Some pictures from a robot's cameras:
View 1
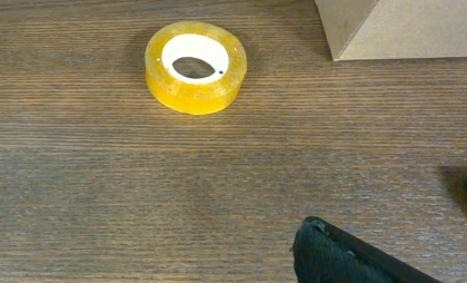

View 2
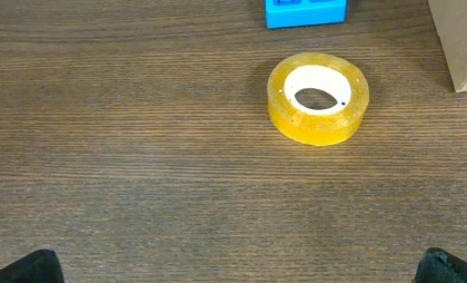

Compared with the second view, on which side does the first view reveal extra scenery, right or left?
Right
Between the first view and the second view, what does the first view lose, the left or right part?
Left
